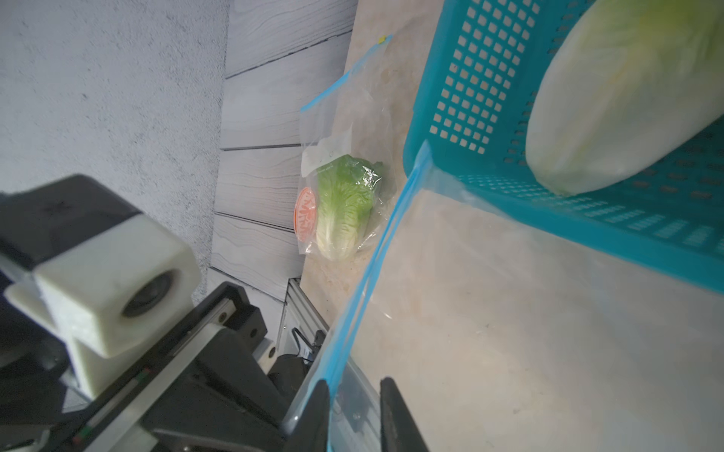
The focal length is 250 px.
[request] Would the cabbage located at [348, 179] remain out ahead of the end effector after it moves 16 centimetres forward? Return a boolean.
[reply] True
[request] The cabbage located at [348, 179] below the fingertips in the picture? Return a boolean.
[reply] False.
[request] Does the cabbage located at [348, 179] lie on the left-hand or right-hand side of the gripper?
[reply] From what I can see, left.
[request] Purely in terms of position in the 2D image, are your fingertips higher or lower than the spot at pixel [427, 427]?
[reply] In the 2D image, the fingertips appear higher than the spot at pixel [427, 427].
